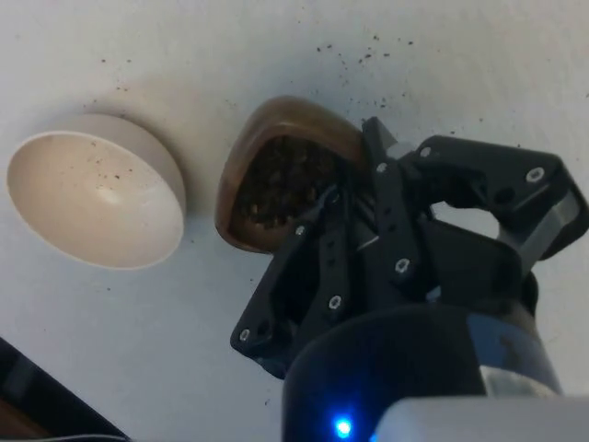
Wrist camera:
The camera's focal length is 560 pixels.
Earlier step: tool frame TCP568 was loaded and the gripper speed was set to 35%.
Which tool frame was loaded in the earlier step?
TCP568
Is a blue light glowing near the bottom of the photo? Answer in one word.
Yes
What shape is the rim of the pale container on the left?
Its rim is round, appearing as an oval from this angle.
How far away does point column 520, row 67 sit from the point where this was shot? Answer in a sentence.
I'd estimate 328 mm.
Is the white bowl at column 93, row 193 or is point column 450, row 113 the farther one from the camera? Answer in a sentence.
It's the white bowl at column 93, row 193.
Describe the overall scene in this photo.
A black robotic gripper reaches over a pale surface and is at a brown container holding small dark pieces. A whitish bowl with a few dark specks in it sits to the left. More dark bits are scattered across the surface.
